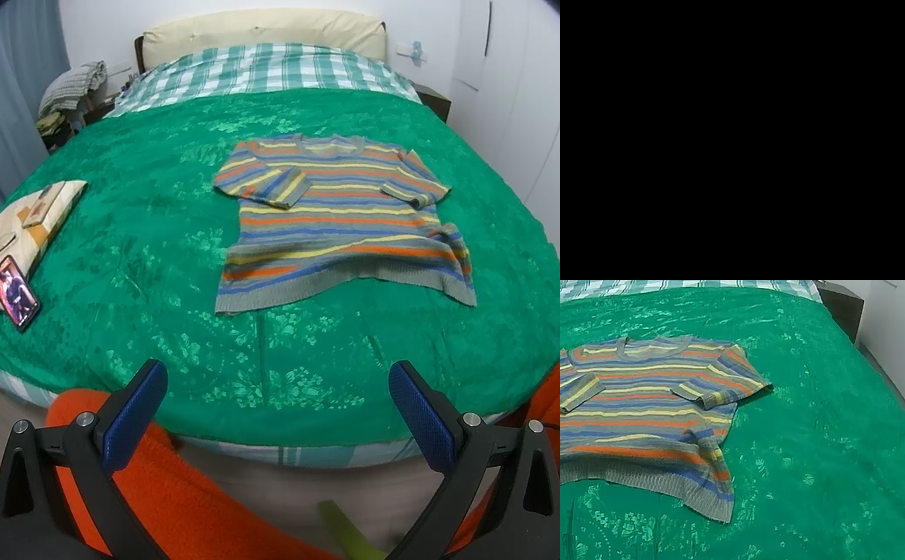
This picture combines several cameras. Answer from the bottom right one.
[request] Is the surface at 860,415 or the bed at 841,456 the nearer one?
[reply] The bed at 841,456 is closest.
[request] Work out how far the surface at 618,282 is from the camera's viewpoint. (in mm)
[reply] Roughly 1290mm.
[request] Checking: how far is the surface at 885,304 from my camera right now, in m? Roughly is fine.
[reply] I'd say 1.59m.
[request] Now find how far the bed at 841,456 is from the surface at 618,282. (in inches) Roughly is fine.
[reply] About 54in.
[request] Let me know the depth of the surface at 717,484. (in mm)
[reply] It's 330mm away.
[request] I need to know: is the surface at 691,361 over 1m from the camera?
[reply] No
